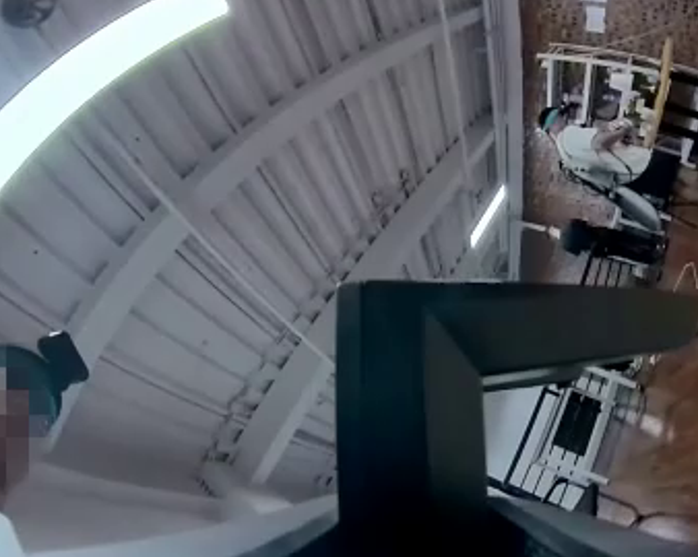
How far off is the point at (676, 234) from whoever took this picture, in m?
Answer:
2.29 m
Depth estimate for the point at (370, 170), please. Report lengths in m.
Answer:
2.88 m
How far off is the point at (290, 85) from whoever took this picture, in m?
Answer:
2.08 m
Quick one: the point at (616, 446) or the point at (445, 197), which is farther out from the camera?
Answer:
the point at (445, 197)
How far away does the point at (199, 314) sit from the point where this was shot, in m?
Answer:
2.02 m
